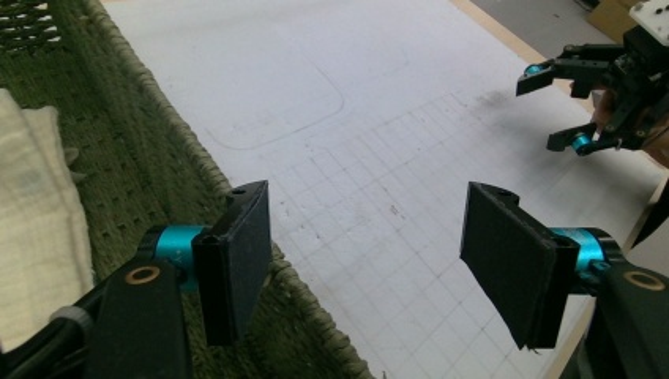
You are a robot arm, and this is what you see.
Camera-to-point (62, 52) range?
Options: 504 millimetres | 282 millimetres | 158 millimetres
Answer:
282 millimetres
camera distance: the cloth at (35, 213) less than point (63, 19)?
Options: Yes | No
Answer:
Yes
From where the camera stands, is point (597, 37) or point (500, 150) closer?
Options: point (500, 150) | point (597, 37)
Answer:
point (500, 150)
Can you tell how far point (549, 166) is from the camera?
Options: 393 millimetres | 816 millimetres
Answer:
393 millimetres
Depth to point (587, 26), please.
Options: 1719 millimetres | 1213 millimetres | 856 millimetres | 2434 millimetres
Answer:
2434 millimetres
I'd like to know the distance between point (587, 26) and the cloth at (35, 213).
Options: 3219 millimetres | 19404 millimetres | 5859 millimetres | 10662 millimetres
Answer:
3219 millimetres
